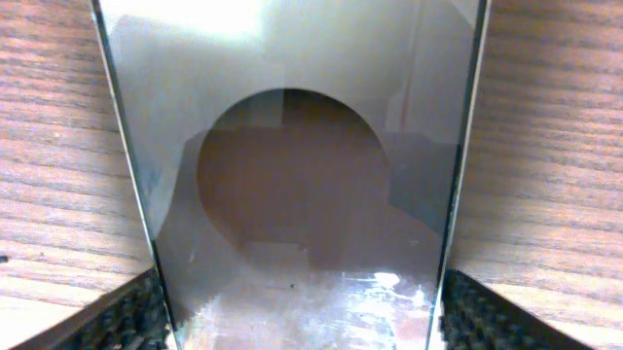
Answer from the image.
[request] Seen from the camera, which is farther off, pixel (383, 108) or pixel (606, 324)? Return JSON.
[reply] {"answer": "pixel (606, 324)"}
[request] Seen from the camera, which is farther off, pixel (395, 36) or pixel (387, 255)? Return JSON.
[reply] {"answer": "pixel (387, 255)"}
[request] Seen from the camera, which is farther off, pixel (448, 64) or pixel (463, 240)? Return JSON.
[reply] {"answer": "pixel (463, 240)"}
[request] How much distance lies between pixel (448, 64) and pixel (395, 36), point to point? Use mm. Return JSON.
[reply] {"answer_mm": 13}
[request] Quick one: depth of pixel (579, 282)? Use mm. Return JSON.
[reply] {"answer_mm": 97}
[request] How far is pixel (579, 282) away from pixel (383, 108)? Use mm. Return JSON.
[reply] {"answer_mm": 87}
